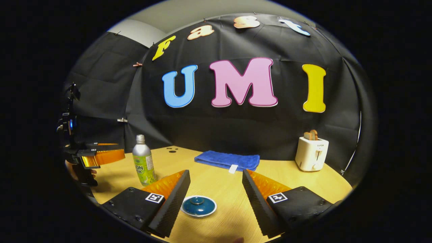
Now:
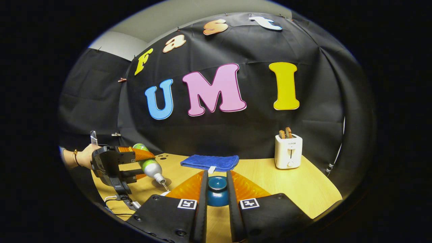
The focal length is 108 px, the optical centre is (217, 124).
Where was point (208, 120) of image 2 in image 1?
[232, 113]
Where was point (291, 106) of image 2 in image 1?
[318, 109]
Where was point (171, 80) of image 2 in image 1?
[196, 66]
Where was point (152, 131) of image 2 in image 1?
[164, 120]
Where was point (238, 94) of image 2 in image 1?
[270, 89]
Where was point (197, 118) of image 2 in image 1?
[221, 110]
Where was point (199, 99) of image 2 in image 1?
[227, 89]
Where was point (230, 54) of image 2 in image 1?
[262, 48]
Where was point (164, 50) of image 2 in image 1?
[188, 38]
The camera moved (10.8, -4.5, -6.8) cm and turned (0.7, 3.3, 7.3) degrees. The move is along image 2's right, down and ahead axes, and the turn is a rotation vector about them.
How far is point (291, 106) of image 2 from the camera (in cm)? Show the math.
Same point in image 1: (318, 109)
Lens distortion: too large to triangulate
Depth ≈ 49.2 cm
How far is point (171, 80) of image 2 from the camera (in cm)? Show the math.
Same point in image 1: (196, 66)
Lens distortion: too large to triangulate
Depth ≈ 74.2 cm
